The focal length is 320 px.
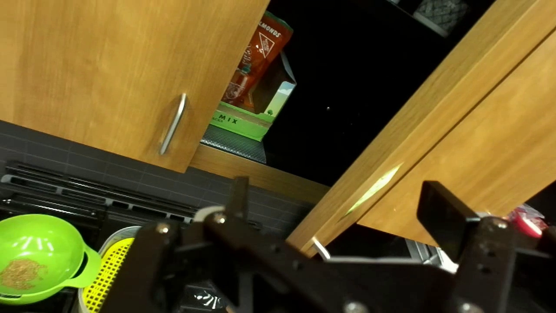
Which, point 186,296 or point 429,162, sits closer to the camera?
point 429,162

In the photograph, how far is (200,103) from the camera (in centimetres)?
45.9

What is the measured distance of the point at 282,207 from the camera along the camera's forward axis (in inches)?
42.29

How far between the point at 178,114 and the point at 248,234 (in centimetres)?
36.3

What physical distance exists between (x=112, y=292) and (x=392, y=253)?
1142 millimetres

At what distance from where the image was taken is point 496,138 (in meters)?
0.572

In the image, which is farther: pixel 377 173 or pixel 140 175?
pixel 140 175

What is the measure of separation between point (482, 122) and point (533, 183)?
25.3 centimetres

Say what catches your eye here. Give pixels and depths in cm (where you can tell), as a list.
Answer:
- dark cabinet (286, 182): 62.9 cm
- closed cabinet door (109, 64): 41.0 cm
- green snack box (243, 126): 60.3 cm
- wooden cabinet door (404, 134)
- red almond bag (265, 47): 53.2 cm

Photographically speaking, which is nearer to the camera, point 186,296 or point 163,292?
point 163,292

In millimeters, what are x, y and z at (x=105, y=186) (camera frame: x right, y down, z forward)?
(-499, 86, 919)

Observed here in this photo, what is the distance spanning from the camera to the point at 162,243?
3.89 inches

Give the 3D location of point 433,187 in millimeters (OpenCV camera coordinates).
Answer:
(72, 14, 149)

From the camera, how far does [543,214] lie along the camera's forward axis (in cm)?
92.1

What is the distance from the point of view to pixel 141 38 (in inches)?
15.50

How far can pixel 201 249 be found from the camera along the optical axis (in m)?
0.109

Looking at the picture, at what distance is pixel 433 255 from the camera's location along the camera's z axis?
1.016 m

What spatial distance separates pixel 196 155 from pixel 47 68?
23.7 cm
